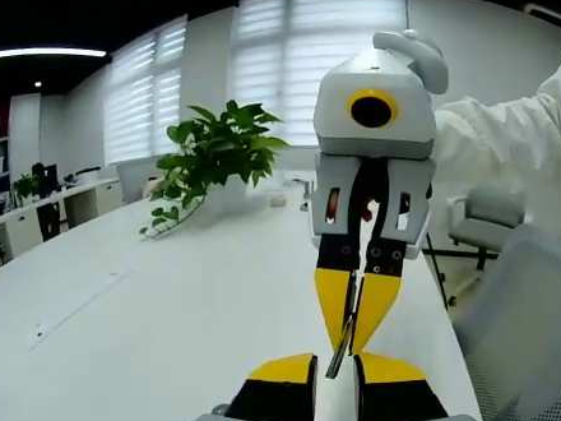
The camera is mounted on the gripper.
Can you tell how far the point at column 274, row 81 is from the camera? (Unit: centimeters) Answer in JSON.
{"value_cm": 235.5}

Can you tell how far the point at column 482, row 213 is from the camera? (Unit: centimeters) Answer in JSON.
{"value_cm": 159.8}

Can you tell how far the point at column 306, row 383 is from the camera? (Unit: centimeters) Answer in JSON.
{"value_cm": 8.2}

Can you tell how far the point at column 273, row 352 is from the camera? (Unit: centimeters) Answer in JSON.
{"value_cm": 27.3}

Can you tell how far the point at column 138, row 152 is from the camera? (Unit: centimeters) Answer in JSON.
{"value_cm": 314.8}

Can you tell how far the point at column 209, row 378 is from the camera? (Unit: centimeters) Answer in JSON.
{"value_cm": 23.7}

